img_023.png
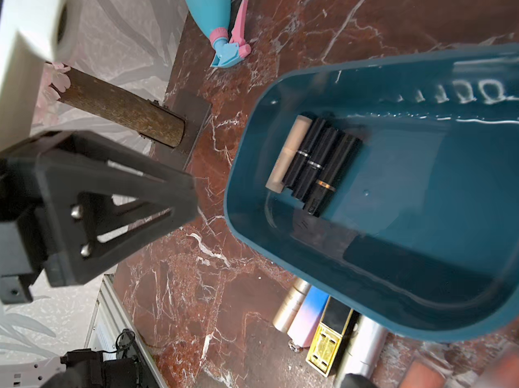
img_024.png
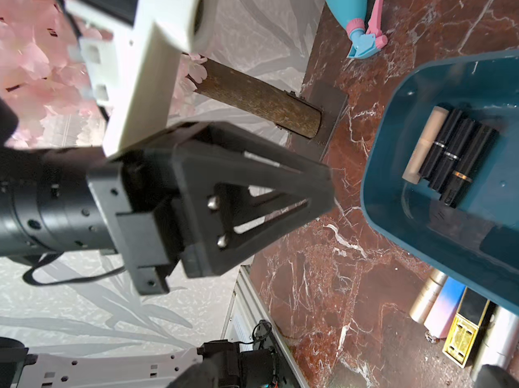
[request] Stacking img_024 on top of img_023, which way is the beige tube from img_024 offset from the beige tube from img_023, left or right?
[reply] right
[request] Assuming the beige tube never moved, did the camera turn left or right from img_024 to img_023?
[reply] right
